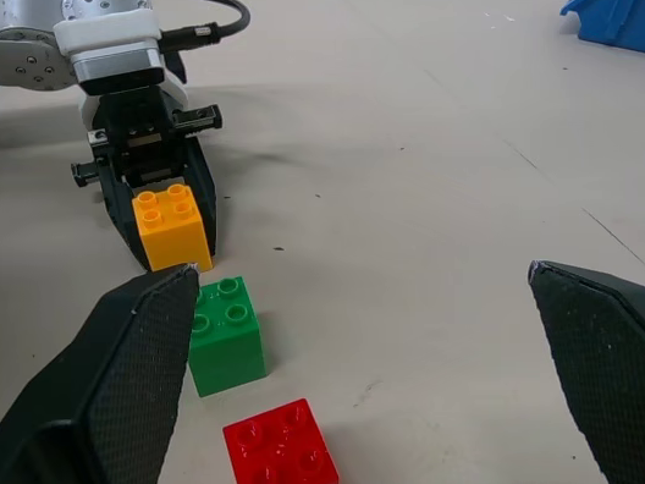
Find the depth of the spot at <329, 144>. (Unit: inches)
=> Roughly 13.8 inches
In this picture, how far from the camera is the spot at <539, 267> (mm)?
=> Roughly 98 millimeters
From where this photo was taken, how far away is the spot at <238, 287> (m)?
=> Roughly 0.201 meters
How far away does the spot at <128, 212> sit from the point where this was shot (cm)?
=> Roughly 25.6 centimeters
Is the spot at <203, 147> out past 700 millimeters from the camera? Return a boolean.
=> False
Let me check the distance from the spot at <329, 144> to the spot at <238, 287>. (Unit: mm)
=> Roughly 179 millimeters
